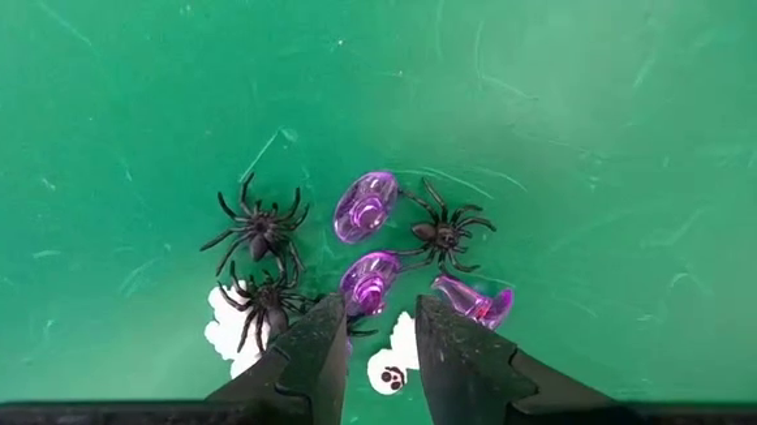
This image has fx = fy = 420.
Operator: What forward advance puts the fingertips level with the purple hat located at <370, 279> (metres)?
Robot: 0.025 m along the approach axis.
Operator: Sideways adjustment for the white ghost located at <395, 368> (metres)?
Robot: Just about 0.007 m right.
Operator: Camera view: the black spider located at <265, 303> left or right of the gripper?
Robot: left
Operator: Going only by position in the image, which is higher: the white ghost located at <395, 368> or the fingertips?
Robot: In the image, the fingertips appear higher than the white ghost located at <395, 368>.
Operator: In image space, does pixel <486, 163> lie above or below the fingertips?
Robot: Pixel <486, 163> appears above the fingertips in the picture.
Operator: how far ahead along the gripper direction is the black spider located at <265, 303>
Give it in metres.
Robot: 0.017 m.
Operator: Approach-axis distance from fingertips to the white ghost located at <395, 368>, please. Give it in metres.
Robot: 0.018 m along the approach axis.
